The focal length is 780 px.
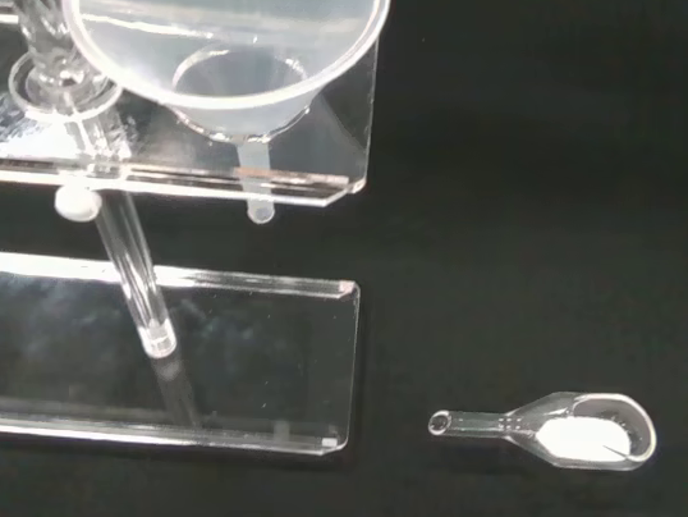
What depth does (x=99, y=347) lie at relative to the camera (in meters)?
0.41

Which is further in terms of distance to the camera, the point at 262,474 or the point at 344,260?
the point at 344,260

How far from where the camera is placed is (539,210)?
0.47 m

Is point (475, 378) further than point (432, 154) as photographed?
No

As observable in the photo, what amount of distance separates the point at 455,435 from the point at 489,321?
7.0 centimetres

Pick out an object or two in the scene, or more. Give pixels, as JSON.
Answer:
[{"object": "small glass scoop", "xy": [560, 428]}]

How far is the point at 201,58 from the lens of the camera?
25.2cm

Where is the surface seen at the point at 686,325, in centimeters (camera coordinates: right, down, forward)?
(18.6, 3.7, 42.4)

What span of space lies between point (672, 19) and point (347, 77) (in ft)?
1.37

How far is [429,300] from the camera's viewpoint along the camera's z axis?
16.86 inches

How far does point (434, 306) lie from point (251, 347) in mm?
101

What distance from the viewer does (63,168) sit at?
0.24 metres

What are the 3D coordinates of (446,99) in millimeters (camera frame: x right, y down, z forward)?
(69, -107, 521)

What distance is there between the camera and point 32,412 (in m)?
0.38

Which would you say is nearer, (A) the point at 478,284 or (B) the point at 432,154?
(A) the point at 478,284

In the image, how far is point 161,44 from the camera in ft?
0.80

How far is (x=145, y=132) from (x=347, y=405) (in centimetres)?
19.4

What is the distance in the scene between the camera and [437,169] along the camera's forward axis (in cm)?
48.4
